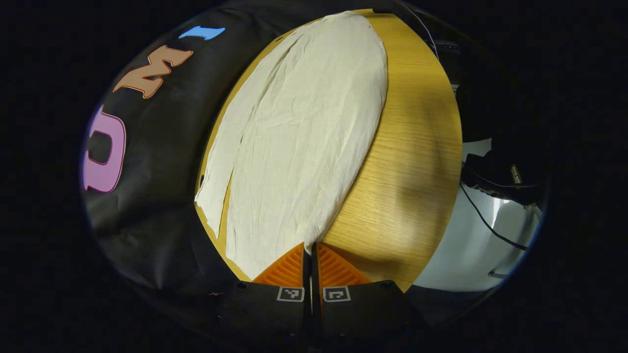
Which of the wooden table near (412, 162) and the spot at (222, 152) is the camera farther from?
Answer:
the spot at (222, 152)
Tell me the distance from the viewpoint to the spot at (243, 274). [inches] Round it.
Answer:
9in
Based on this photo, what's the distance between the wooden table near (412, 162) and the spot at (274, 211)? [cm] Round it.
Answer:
16cm
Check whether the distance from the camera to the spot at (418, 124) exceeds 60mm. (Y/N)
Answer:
Y
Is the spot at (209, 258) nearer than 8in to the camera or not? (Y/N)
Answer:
N
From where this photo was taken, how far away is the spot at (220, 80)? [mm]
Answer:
487mm
